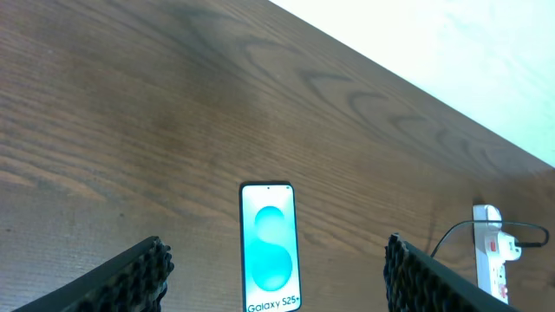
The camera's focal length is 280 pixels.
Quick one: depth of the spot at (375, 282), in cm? 42.3 centimeters
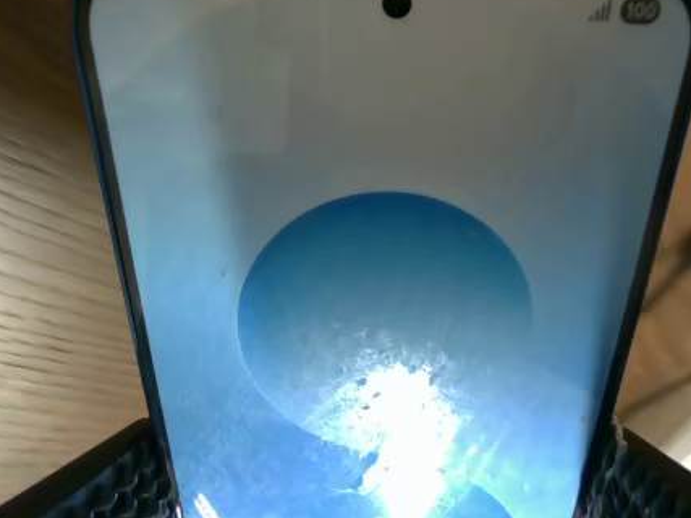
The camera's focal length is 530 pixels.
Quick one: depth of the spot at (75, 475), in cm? 7.4 centimeters
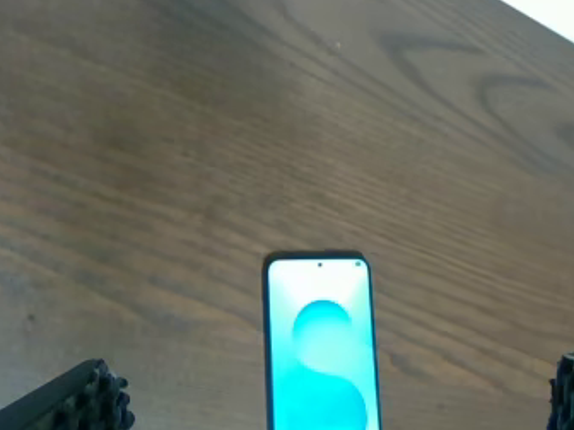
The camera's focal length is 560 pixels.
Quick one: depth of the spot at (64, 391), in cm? 8.5 centimeters
